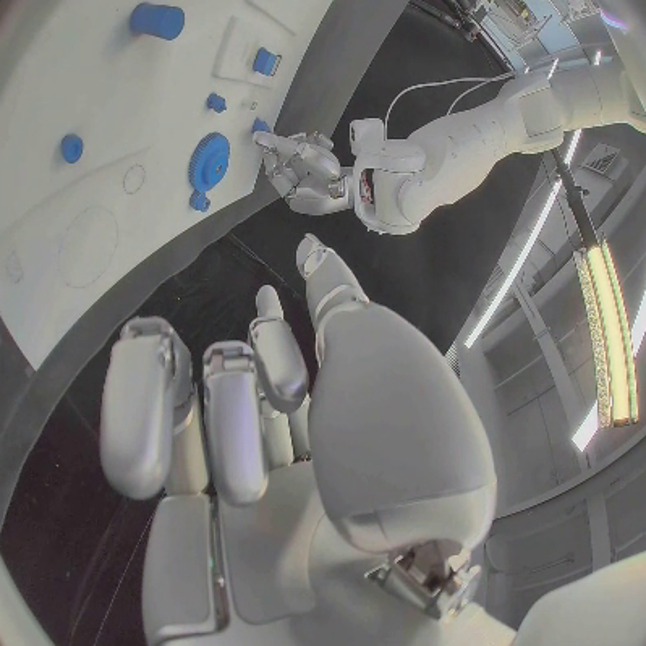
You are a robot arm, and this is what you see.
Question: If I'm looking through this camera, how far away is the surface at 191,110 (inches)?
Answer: 6.0 inches

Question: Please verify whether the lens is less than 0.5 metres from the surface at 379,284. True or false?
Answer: false

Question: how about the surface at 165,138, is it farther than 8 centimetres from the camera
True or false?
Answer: true

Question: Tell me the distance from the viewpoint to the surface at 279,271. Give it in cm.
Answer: 86.0 centimetres

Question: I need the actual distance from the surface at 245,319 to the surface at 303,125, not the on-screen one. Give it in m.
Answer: 0.540 metres

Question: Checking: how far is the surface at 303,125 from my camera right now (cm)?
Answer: 40.5 centimetres

